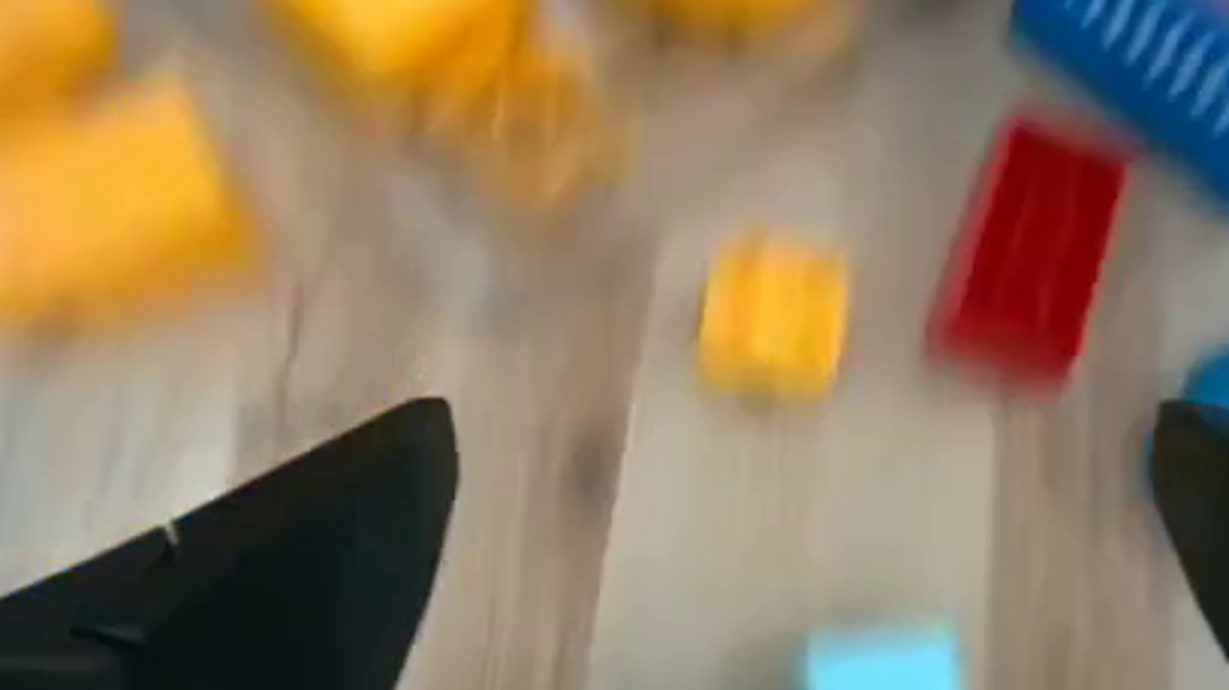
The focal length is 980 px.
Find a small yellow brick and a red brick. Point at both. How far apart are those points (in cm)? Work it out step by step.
Small yellow brick: pixel (769, 311), depth: about 22.0 cm
Red brick: pixel (1031, 248), depth: about 23.9 cm
Gap across the image: about 6.7 cm
Depth gap = 23.9 - 22.0 = 1.9 cm
Total distance = sqrt(gap across the image^2 + depth gap^2) = sqrt(6.7^2 + 1.9^2) = 7.0 cm
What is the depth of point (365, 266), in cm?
22.9
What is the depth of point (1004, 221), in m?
0.240
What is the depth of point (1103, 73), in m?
0.265
